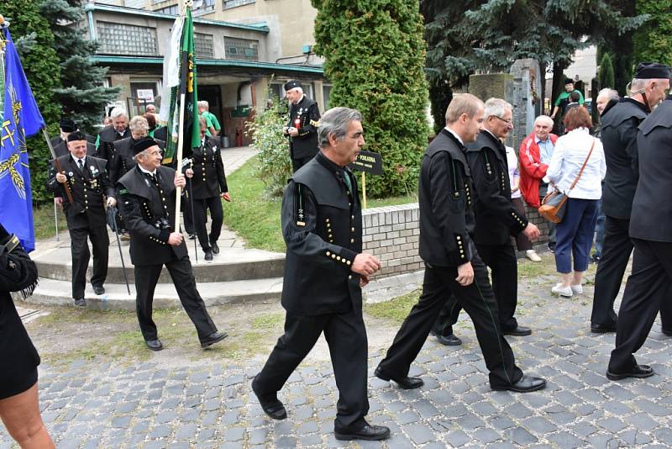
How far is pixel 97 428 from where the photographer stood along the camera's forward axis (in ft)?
13.6

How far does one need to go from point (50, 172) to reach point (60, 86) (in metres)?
4.84

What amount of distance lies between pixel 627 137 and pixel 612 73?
2197cm

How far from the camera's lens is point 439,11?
1586 cm

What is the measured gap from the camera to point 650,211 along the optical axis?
13.3ft

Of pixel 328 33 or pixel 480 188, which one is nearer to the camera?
pixel 480 188

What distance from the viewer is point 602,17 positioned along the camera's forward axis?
48.2ft

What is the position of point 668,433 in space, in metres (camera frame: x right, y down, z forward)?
(2.12, 1.33, 3.53)

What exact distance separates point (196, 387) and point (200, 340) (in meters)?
0.81

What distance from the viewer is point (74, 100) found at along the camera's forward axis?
11250mm

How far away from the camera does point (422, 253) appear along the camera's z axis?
4191 mm

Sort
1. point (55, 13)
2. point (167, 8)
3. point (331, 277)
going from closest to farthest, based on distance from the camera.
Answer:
point (331, 277), point (55, 13), point (167, 8)

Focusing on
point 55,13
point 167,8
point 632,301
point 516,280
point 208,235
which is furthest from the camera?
point 167,8

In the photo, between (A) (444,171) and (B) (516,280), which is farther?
(B) (516,280)

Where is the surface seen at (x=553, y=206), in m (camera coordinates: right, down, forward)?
(2.46, -0.20, 6.27)

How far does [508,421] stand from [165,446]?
7.79ft

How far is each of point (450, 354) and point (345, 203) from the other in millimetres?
2136

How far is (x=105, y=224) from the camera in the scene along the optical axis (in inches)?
286

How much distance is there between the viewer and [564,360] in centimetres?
470

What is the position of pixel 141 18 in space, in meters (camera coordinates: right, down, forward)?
(-9.11, -9.66, 25.88)

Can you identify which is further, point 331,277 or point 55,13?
point 55,13

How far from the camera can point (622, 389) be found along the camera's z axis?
13.6 ft

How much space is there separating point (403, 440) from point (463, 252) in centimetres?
132
